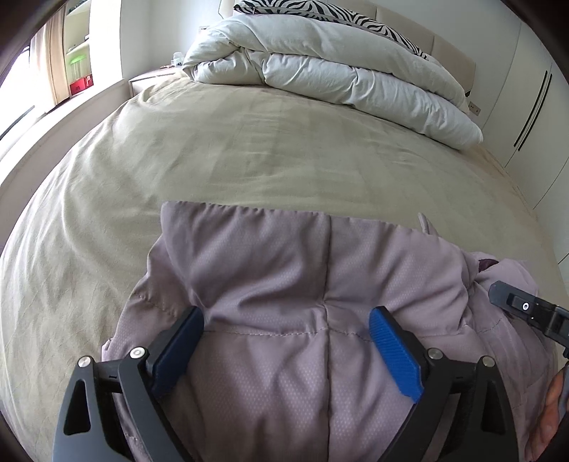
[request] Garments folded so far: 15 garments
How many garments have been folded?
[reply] 15 garments have been folded so far.
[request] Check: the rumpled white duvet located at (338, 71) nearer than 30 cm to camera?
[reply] no
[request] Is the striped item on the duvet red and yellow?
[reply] No, its stripes are black and white.
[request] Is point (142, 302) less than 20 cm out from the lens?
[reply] yes
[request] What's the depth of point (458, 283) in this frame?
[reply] Its depth is about 11.1 cm.
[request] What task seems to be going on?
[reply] Folding or handling a garment
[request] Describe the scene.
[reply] A mauve-grey piece of clothing lies on a bed with a beige sheet, with black grippers reaching in at the bottom and right. A folded pale duvet and a zebra-striped item sit at the far end of the bed. A window ledge is on the left and white cabinet doors are on the right.
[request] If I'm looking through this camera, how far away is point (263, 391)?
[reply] Around 8.7 cm.
